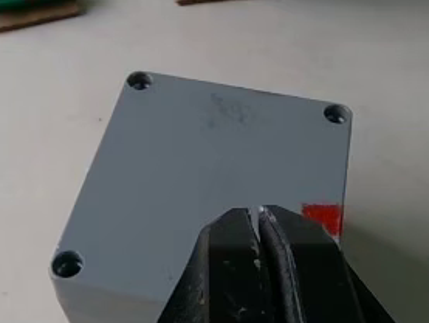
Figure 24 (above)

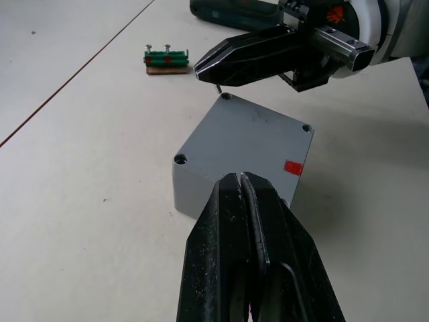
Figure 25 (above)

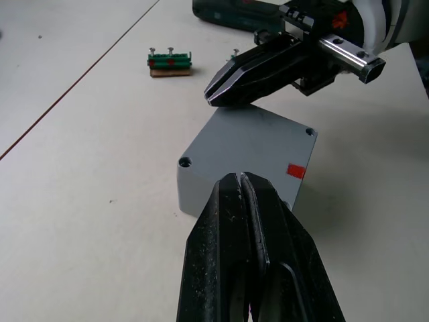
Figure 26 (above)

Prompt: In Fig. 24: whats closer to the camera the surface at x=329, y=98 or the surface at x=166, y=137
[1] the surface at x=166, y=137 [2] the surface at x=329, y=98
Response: [1]

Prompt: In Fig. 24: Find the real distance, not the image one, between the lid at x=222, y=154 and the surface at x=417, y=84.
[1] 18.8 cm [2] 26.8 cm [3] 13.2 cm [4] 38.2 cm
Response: [3]

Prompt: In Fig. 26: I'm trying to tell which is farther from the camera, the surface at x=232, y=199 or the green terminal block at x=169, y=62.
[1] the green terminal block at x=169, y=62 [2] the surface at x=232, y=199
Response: [1]

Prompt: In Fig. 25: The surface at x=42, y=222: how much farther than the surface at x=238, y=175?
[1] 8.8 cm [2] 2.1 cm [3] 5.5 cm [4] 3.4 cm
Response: [4]

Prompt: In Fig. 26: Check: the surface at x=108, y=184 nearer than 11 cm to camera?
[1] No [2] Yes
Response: [1]

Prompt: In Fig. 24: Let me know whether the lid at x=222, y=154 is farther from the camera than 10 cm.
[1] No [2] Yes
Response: [2]

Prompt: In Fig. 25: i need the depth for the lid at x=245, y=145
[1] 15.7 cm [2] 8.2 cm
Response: [1]

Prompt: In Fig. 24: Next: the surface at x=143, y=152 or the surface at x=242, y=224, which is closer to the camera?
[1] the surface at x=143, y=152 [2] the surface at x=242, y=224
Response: [2]

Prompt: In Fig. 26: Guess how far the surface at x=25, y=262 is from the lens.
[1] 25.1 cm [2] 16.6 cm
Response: [2]

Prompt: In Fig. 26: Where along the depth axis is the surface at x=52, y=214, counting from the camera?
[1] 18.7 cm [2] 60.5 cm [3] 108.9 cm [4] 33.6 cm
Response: [1]

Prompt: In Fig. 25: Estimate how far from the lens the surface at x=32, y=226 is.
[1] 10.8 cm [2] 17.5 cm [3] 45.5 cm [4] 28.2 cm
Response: [2]

